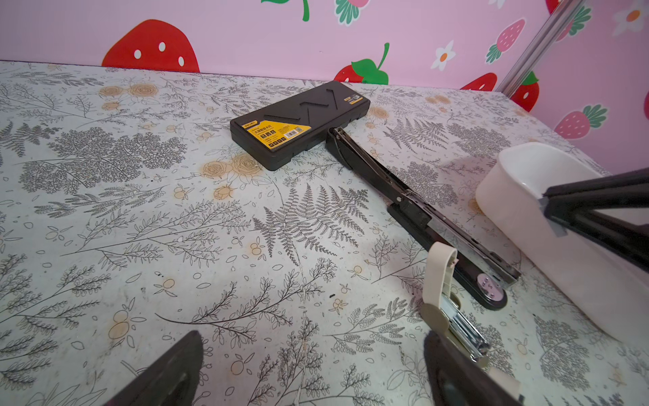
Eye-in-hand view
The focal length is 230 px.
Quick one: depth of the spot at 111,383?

The spot at 111,383 sits about 15.5 centimeters away.

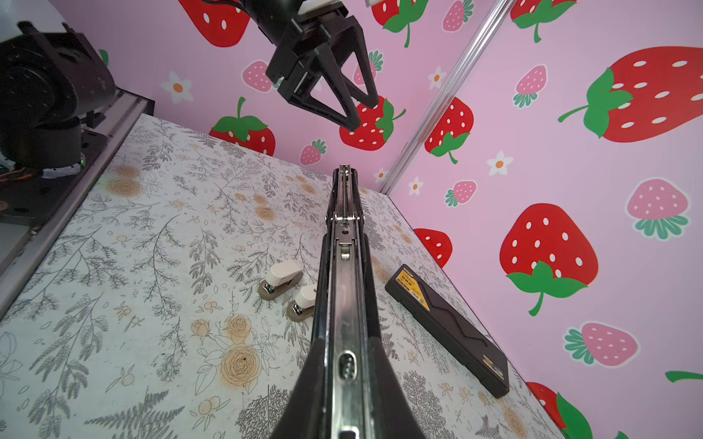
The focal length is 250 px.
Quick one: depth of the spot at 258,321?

The spot at 258,321 sits about 30.3 centimeters away.

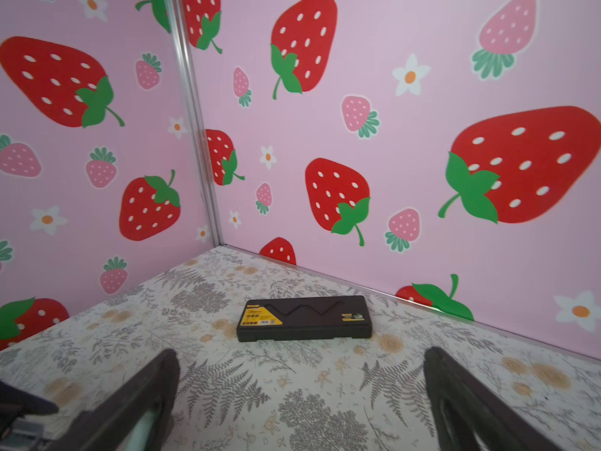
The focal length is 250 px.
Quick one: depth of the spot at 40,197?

The spot at 40,197 sits about 56.8 centimeters away.

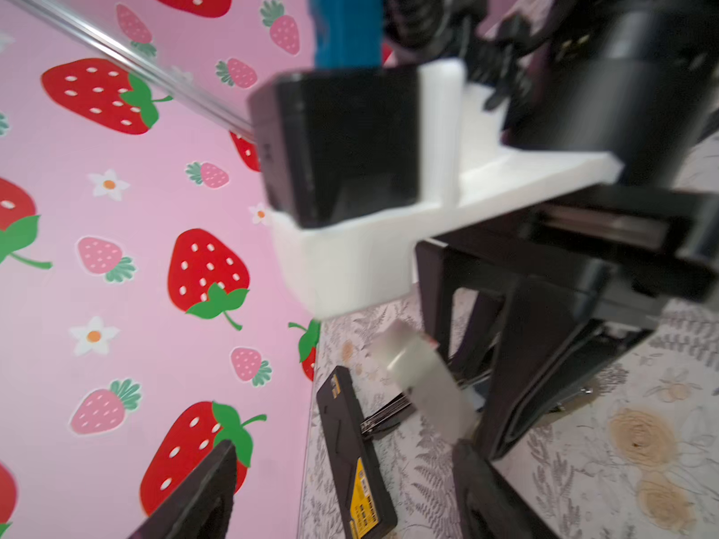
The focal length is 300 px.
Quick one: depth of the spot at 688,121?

The spot at 688,121 sits about 9.3 centimeters away.

